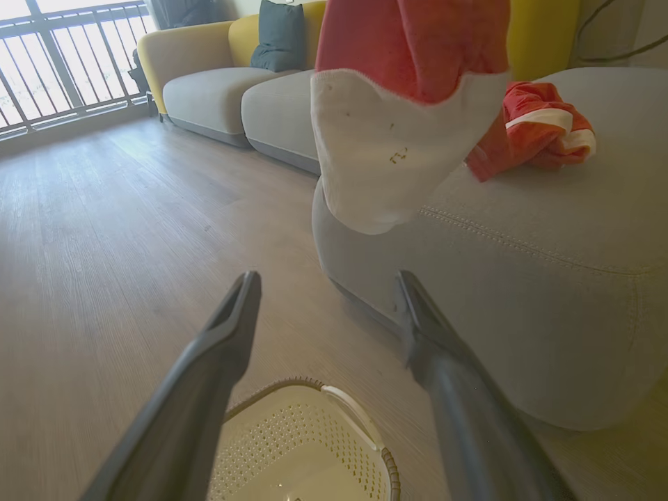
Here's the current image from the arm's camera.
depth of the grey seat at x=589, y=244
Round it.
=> Roughly 35cm
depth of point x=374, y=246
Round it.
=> Roughly 56cm
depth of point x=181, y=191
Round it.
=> Roughly 153cm
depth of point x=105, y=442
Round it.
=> Roughly 61cm
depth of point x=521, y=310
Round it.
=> Roughly 39cm
